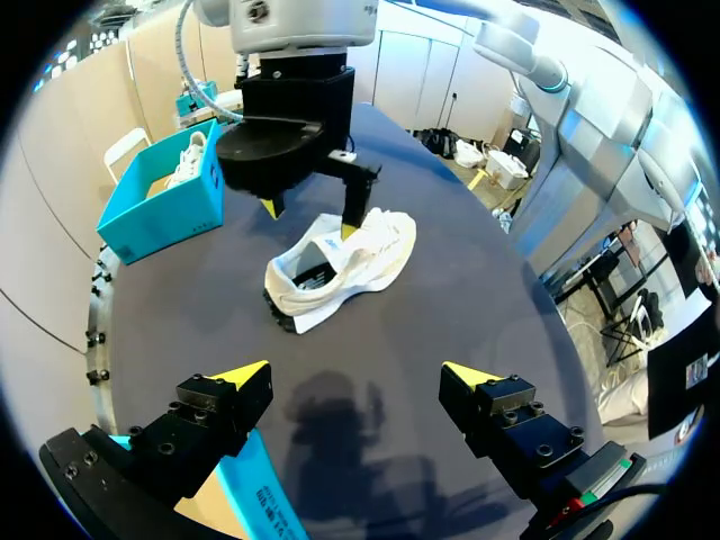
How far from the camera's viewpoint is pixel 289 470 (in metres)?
0.239

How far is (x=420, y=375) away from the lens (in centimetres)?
33.1

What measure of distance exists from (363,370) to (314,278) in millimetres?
157

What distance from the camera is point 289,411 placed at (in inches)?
11.37

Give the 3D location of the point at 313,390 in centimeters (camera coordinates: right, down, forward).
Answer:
(-6.3, 16.5, 30.9)

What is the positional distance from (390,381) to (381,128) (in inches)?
32.21

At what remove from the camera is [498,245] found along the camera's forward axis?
48.7 cm

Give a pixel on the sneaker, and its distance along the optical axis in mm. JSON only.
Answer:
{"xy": [343, 264], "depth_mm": 309}

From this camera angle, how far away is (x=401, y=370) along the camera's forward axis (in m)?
0.334

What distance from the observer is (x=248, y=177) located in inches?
4.71

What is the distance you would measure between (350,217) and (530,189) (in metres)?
0.873

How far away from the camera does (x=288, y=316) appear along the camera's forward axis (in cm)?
35.7

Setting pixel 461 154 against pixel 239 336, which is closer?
pixel 239 336

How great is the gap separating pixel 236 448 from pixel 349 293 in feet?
0.994

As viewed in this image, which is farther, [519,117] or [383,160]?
[519,117]

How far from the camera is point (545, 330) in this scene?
1.245ft

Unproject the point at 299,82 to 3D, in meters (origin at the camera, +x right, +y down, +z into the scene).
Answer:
(-0.035, -0.116, 0.105)

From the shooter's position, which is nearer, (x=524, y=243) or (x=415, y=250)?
(x=415, y=250)
